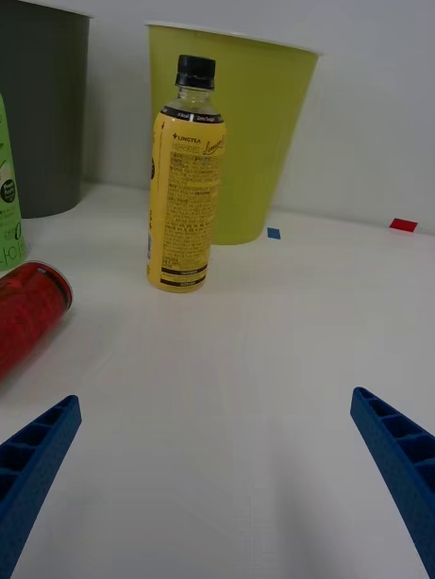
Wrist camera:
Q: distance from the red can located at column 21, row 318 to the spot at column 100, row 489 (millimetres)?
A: 124 mm
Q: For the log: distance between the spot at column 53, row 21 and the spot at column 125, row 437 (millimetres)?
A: 402 mm
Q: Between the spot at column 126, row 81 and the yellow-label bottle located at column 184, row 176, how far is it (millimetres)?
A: 326 mm
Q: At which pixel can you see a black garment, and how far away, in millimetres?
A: no black garment in this image
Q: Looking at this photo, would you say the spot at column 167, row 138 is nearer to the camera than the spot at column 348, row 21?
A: yes
